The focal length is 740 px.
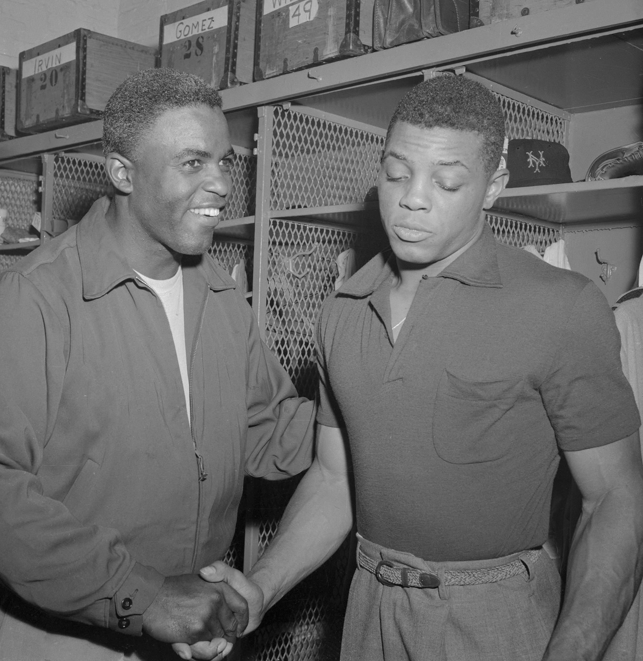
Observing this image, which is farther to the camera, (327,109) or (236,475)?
(327,109)

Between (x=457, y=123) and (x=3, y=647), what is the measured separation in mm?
1725

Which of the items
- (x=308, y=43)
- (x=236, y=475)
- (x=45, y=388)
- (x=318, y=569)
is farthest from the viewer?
(x=318, y=569)

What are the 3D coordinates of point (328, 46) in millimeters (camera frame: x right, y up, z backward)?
(25, 1011, -2631)

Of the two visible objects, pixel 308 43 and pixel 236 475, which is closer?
pixel 236 475

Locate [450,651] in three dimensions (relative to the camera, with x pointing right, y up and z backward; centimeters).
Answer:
(27, -67, -154)

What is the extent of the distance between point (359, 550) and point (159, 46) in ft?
8.94

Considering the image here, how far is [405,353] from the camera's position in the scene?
1632mm

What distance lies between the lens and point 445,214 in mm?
1625

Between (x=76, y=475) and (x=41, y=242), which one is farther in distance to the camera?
(x=41, y=242)

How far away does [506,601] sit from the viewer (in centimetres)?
157

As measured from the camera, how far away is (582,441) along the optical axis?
1474mm

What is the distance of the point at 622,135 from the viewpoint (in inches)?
111

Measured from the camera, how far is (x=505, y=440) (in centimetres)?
155

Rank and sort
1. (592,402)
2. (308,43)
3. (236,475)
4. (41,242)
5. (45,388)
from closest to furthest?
1. (592,402)
2. (45,388)
3. (236,475)
4. (308,43)
5. (41,242)

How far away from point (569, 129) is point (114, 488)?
2.24 meters

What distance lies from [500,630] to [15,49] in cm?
504

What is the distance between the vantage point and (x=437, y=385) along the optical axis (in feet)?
5.20

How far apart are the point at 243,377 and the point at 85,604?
2.46 feet

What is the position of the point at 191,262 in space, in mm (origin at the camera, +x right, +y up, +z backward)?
(-382, 200, -2168)

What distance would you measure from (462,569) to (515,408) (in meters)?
0.37

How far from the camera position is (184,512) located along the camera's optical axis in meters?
1.95

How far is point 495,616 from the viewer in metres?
1.55
